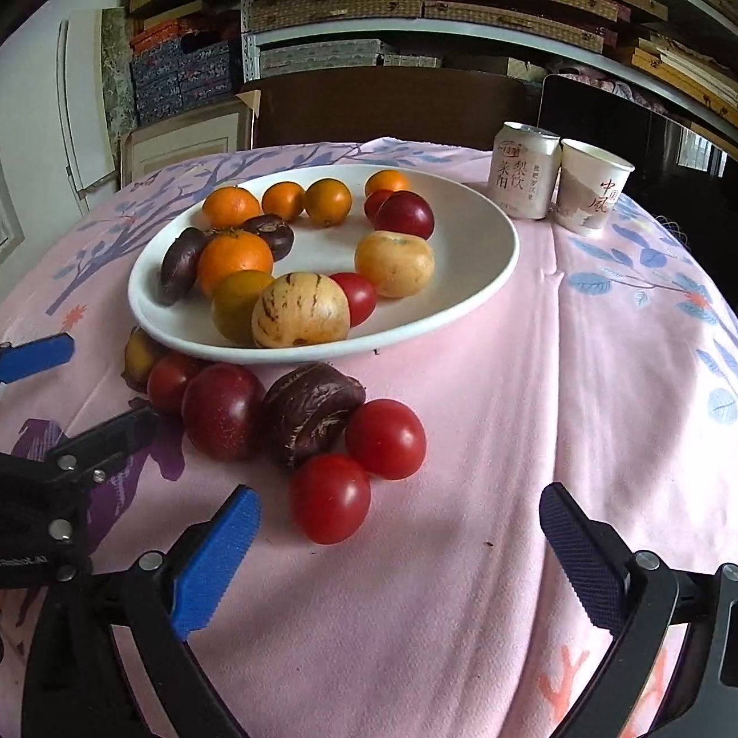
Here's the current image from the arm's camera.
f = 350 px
Prompt: If a flashlight at the dark passion fruit @ column 309, row 412 were aimed straight at the paper cup, which way across the photo would its beam point, right or left?
(A) left
(B) right
Response: B

Prompt: If the image were spun a whole turn in its own plane, would the dark passion fruit @ column 309, row 412 lie to the left or right of the paper cup?
(A) left
(B) right
Response: A

Prompt: Which side of the image, right or left, is farther from the red plum?
(A) right
(B) left
Response: A

Prompt: If I poke the red plum on its right side, will it slide toward the centre of the photo?
(A) no
(B) yes
Response: A

Prompt: A caption banner slides in from one edge of the photo. From which edge, top or bottom, must it come to cover the dark passion fruit @ column 309, row 412 before the paper cup?
(A) bottom
(B) top
Response: A

Prompt: If the camera's near clipping plane were pushed steadily outward, which of the striped pale melon or the paper cup would get clipped first?
(A) the striped pale melon
(B) the paper cup
Response: A

